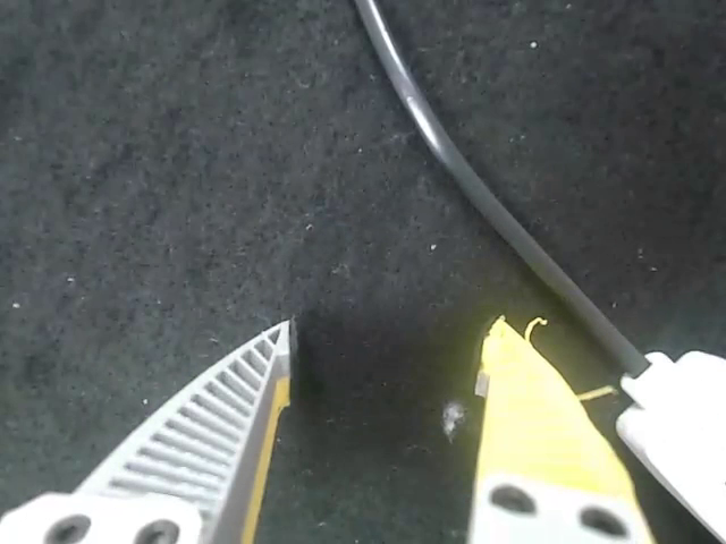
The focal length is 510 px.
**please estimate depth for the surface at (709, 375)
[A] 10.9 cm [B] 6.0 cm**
[A] 10.9 cm

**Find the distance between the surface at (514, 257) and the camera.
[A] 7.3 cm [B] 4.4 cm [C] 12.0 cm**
[C] 12.0 cm

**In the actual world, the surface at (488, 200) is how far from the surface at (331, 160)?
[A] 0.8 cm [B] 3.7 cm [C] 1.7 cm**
[B] 3.7 cm

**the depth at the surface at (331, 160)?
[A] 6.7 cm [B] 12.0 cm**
[B] 12.0 cm

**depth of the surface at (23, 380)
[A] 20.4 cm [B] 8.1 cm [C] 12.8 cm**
[C] 12.8 cm

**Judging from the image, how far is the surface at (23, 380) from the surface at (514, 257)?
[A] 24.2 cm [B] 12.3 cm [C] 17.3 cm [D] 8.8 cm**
[B] 12.3 cm

